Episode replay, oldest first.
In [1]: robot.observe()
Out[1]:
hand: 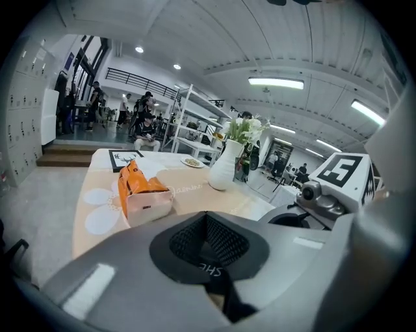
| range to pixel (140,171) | 0.19 meters |
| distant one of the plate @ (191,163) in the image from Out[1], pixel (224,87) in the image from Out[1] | pixel (224,87) in the image from Out[1] |
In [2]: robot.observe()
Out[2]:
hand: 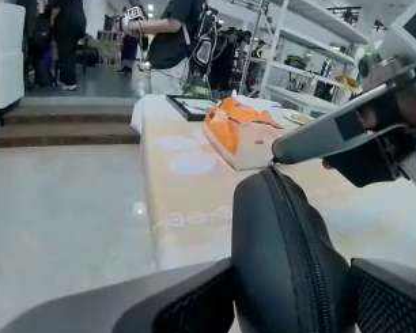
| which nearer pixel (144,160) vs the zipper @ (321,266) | the zipper @ (321,266) |
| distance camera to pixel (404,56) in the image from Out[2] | 0.09 meters |
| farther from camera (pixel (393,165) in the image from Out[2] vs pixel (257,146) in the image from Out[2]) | pixel (257,146) in the image from Out[2] |
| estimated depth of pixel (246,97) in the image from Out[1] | 3.03 meters |
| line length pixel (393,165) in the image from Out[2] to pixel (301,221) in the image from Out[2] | 0.13 meters |
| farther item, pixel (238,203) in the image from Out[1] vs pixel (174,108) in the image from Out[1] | pixel (174,108) in the image from Out[1] |
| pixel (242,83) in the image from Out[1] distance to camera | 2.30 meters |
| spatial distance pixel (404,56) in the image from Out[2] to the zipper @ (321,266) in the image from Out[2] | 0.15 meters |
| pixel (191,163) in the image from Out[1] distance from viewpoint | 0.57 meters |
